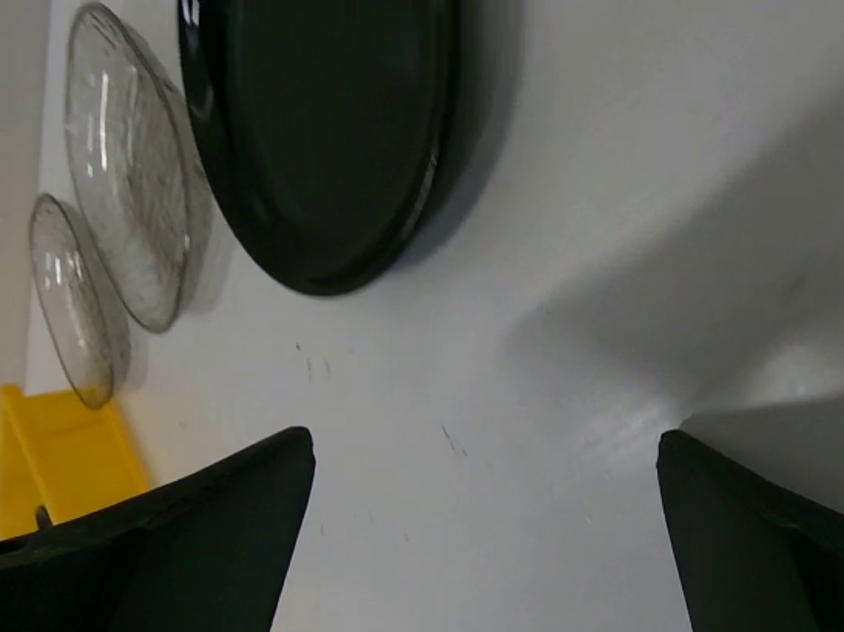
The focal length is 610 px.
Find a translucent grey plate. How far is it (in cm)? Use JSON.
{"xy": [81, 304], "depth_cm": 45.5}
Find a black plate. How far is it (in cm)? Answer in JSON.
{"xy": [317, 99], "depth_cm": 19.8}
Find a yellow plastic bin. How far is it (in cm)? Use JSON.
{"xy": [70, 461], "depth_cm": 42.6}
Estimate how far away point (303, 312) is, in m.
0.247
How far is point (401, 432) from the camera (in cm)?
22.1
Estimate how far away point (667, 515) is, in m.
0.141
